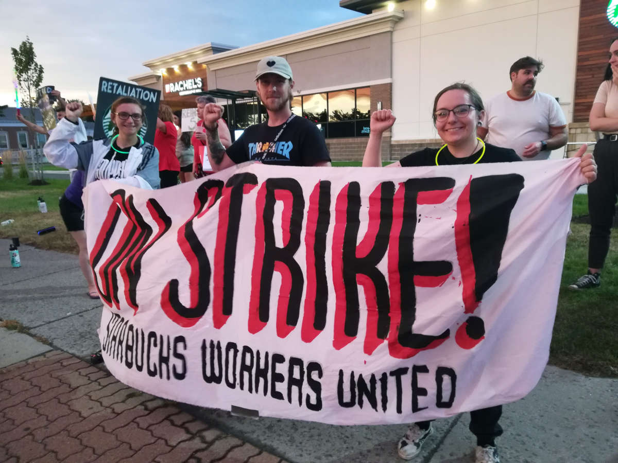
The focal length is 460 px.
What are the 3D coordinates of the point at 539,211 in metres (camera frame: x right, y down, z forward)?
(1.07, -0.09, 2.15)

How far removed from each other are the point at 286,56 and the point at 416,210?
25.1m

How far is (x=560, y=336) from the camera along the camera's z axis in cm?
344

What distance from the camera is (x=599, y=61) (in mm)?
15602

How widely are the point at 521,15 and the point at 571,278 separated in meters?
15.8

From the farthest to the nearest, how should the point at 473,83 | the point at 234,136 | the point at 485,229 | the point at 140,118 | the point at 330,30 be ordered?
the point at 330,30 > the point at 473,83 > the point at 234,136 > the point at 140,118 > the point at 485,229

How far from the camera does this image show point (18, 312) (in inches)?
182

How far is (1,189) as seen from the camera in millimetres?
17422

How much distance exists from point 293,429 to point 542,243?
1.65 m

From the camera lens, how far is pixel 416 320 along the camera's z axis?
7.17 ft

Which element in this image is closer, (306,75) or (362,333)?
(362,333)

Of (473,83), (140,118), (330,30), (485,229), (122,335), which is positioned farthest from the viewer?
(330,30)

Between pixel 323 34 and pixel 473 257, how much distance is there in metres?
23.0

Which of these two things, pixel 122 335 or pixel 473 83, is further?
pixel 473 83

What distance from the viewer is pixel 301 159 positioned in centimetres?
300

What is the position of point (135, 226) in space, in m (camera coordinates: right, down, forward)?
(-1.19, -0.04, 3.18)

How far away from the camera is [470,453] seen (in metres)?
2.31

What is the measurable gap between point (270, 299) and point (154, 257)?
864mm

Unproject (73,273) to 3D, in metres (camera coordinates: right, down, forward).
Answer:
(-3.05, 0.54, 5.98)

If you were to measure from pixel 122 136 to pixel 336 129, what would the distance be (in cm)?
2106

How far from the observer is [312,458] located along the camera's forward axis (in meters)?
2.35

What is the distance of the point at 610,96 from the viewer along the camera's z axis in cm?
397

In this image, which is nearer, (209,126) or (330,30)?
(209,126)
